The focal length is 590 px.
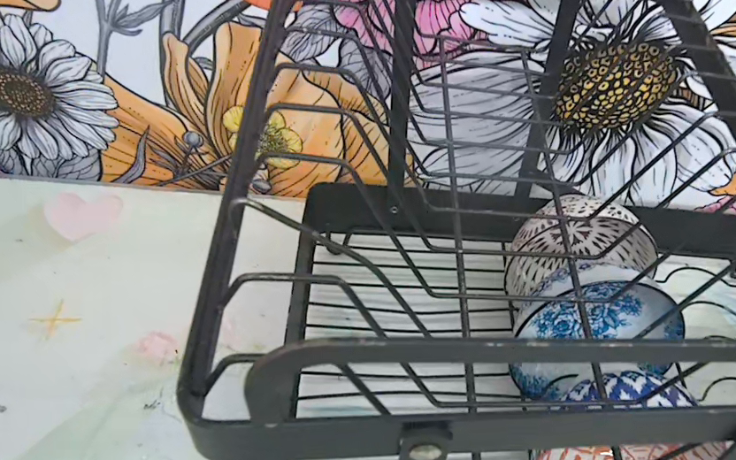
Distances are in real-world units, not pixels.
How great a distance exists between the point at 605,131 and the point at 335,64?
0.23 m

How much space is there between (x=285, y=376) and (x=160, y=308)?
36.0cm

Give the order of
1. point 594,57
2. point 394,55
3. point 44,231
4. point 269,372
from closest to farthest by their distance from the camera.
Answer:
point 269,372 → point 394,55 → point 594,57 → point 44,231

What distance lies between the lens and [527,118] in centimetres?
49.3

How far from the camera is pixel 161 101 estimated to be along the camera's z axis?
0.52m

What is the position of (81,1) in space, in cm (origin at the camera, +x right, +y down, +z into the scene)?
(-18.1, -14.0, 47.0)

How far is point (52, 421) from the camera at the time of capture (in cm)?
41.3

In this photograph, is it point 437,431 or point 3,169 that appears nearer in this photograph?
point 437,431

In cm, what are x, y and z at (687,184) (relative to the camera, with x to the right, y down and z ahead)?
(28.9, -4.0, 49.5)

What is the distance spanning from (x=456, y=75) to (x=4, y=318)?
1.137 ft

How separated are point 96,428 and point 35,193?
0.679 ft

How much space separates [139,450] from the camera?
40.0 centimetres

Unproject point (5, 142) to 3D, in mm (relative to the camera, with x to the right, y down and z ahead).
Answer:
(-272, -60, 561)

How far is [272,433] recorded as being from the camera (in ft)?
0.47

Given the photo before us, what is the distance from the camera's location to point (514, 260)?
41.0cm

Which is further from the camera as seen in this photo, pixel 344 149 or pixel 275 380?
pixel 344 149

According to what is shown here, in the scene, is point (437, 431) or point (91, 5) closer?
point (437, 431)

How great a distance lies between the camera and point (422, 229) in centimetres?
48.0

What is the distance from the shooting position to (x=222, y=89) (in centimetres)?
50.7

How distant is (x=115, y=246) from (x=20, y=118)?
122mm

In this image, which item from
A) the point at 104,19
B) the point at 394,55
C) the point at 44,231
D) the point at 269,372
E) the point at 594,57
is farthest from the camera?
the point at 44,231

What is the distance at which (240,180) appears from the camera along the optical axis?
19.5cm

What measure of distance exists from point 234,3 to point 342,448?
372 mm
